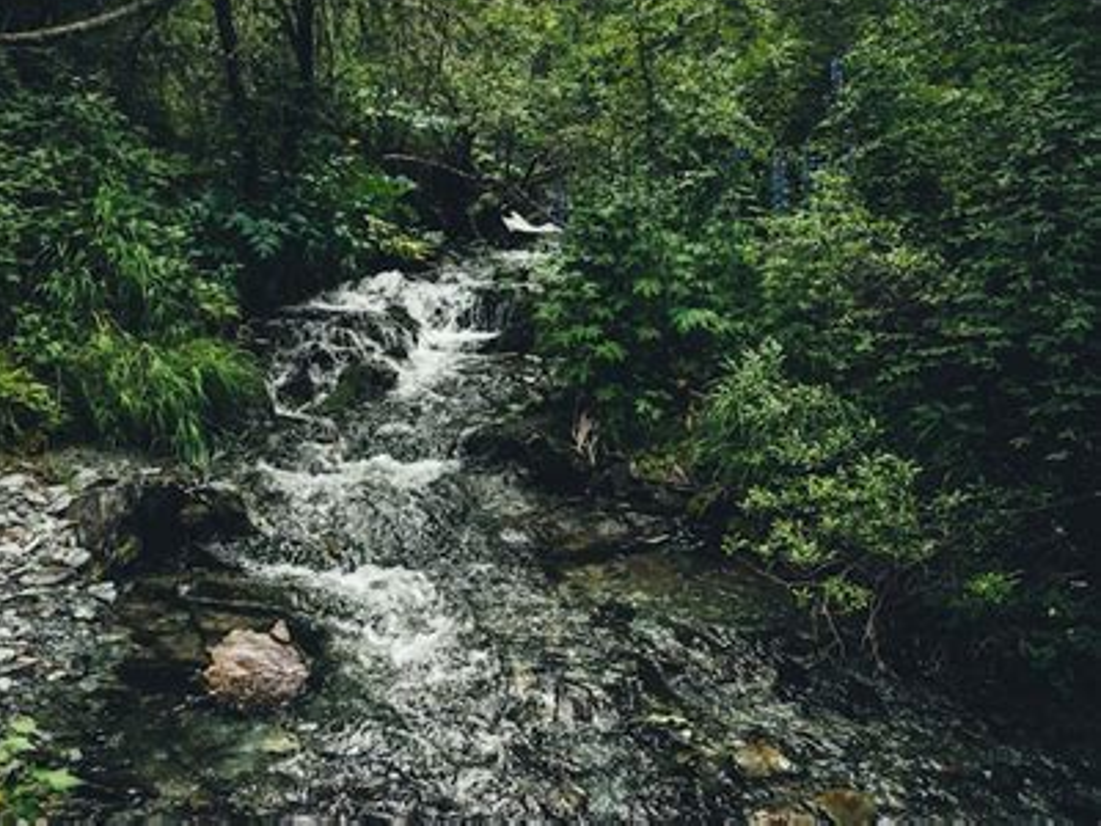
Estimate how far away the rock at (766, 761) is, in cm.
472.3
